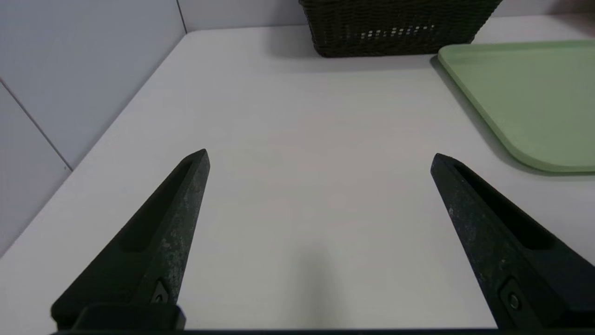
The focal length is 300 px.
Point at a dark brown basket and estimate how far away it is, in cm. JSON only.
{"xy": [358, 27], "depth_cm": 41.0}
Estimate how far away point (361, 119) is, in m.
0.336
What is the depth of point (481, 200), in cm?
9.3
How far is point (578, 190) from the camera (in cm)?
24.5
